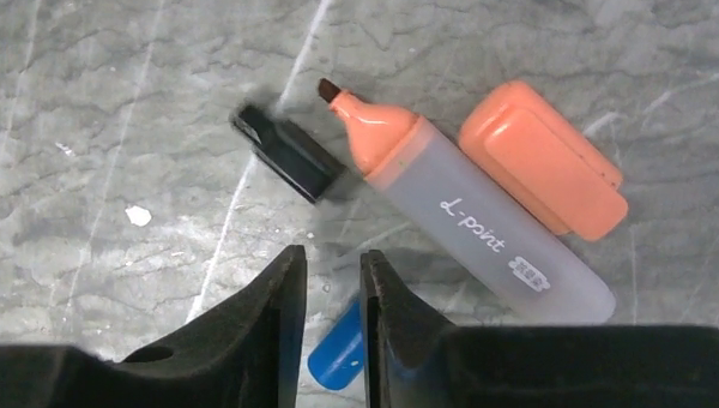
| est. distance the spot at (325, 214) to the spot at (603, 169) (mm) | 78 |
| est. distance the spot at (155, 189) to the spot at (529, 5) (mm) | 120 |
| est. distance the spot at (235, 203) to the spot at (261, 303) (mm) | 65 |
